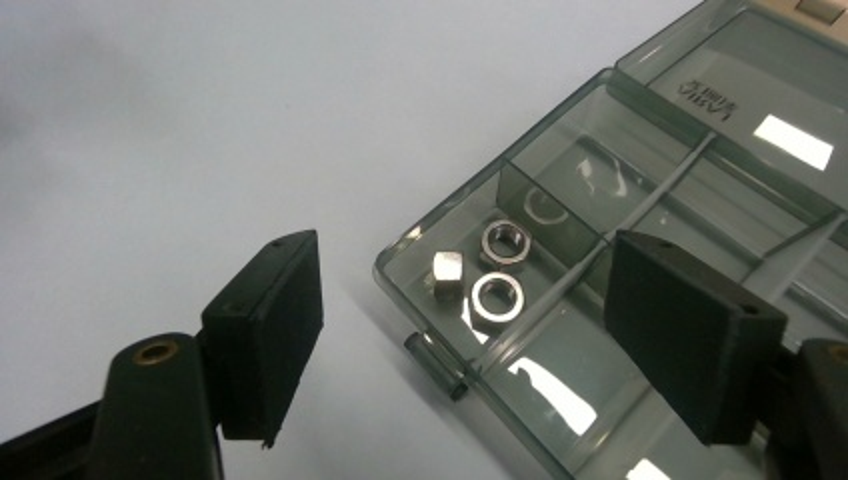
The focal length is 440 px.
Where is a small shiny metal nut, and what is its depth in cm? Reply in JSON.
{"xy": [497, 285], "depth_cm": 17.8}
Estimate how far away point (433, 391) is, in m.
0.170
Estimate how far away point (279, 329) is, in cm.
7.6
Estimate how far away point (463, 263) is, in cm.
17.1
